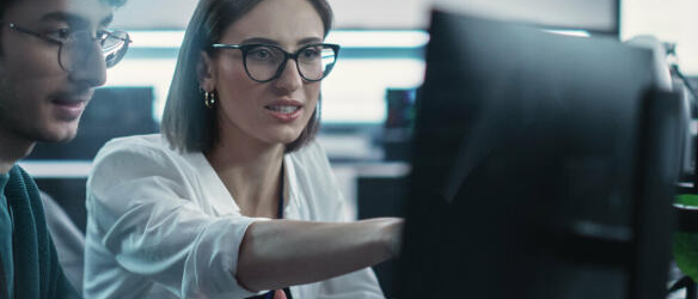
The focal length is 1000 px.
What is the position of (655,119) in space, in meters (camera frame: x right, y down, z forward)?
(0.21, -0.02, 0.72)

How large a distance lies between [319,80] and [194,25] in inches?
9.5

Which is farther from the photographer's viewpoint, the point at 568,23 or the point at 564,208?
the point at 568,23

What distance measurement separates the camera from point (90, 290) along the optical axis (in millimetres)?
1709

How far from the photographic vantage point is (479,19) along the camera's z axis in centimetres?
67

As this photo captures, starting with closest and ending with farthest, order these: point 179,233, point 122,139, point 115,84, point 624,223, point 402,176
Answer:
point 402,176 → point 624,223 → point 179,233 → point 122,139 → point 115,84

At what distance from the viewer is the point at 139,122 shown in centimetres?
438

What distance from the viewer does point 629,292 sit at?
726mm

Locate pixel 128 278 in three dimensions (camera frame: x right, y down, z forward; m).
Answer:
(-0.36, 0.21, 1.63)

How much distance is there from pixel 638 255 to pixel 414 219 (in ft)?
0.65

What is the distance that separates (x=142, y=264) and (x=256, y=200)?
14.8 inches

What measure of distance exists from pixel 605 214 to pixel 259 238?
61 centimetres

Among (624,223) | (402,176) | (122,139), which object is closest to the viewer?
(402,176)

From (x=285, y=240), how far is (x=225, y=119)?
1.89 ft

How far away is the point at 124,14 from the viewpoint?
4.61 metres

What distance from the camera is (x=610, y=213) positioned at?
0.75 metres

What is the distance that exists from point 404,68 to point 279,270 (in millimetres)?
3642

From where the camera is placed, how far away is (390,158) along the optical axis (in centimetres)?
428

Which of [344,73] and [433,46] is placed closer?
[433,46]

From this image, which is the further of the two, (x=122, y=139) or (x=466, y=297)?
(x=122, y=139)

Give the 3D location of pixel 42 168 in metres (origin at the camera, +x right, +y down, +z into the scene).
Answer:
(-1.42, 0.09, 4.56)

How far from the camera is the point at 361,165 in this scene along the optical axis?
4.74 metres

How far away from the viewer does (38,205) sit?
4.16 ft
